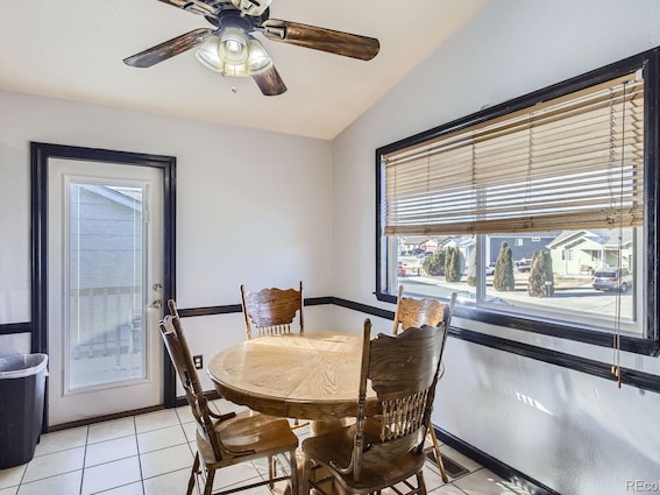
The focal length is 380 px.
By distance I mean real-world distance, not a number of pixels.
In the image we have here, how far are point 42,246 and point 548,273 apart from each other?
323cm

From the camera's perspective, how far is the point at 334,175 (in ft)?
12.4

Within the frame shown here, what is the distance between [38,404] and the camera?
2.43 meters

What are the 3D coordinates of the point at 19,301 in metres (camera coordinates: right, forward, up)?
(-2.12, 2.60, -0.36)

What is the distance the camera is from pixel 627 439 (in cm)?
164

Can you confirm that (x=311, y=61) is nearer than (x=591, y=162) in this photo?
No

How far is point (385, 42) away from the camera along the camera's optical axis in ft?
8.02

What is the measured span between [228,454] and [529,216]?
6.10ft

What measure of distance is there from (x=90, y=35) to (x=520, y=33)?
2387 millimetres

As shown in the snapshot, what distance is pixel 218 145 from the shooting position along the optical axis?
10.7 feet

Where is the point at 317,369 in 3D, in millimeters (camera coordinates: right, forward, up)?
(-60, 1791, -569)

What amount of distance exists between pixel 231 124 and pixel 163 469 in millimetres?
2598

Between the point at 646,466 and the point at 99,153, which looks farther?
the point at 99,153

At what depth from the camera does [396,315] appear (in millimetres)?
2580

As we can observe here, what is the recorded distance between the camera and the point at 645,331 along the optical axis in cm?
158

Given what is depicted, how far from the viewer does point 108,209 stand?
9.56ft

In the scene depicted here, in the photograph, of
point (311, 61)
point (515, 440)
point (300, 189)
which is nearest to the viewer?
point (515, 440)

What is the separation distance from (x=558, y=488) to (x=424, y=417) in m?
0.92

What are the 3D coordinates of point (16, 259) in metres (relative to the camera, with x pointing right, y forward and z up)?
(-2.12, 2.59, -0.08)

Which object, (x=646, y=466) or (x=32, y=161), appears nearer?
(x=646, y=466)

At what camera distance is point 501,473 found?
2.18m

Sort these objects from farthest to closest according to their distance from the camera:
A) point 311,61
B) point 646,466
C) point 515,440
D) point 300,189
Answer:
point 300,189
point 311,61
point 515,440
point 646,466

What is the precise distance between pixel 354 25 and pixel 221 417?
2.26m
